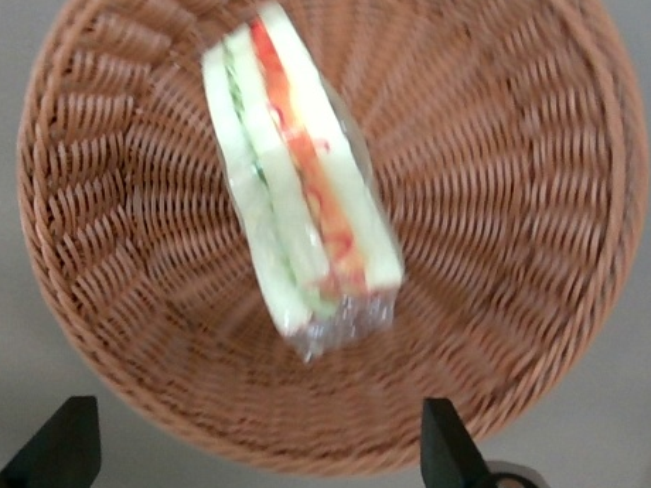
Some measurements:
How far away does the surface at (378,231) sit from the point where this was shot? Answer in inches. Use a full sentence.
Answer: The photo places the surface at (378,231) at a depth of 7.5 inches.
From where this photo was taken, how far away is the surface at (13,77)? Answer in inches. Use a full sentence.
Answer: The z-distance from the camera to the surface at (13,77) is 11.4 inches.
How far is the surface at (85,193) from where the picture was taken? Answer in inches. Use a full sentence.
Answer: The camera sees the surface at (85,193) at a depth of 10.8 inches.
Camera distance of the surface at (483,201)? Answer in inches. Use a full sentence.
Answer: The surface at (483,201) appears at a camera distance of 11.6 inches.
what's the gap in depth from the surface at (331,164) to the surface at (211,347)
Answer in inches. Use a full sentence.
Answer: How much farther the surface at (211,347) is than the surface at (331,164) from the camera: 4.7 inches.
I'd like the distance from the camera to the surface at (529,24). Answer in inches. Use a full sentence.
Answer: The distance between the camera and the surface at (529,24) comes out to 9.6 inches.
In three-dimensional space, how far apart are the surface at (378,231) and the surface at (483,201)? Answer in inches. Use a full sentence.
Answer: The actual distance between the surface at (378,231) and the surface at (483,201) is close to 4.9 inches.
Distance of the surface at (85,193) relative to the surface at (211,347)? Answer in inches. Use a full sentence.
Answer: The straight-line distance between the surface at (211,347) and the surface at (85,193) is 4.4 inches.
